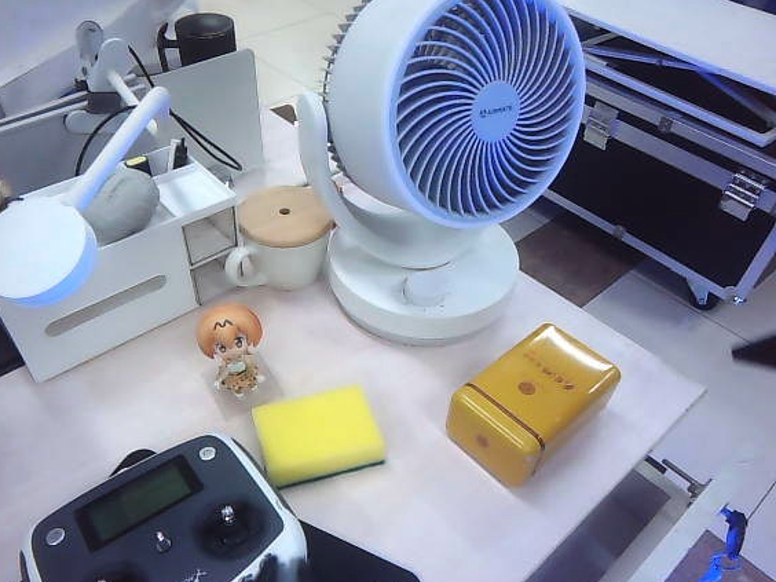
[request] How wide should I open the fingers to get around the sponge? Give it in inches. Round it.
[reply] Approximately 4in.
